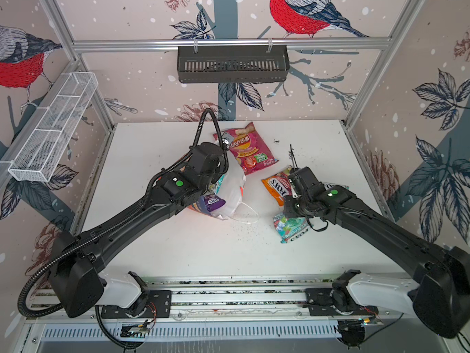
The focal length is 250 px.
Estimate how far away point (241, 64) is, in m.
1.08
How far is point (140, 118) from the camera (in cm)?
124.6
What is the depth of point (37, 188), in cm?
79.3
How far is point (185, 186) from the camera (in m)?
0.55
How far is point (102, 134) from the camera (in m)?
1.25
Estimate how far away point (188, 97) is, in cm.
117.4
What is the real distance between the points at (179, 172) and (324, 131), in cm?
86.2
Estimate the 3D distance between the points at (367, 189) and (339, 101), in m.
0.43
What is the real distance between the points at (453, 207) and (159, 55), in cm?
108.0
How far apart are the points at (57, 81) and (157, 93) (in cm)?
39.5
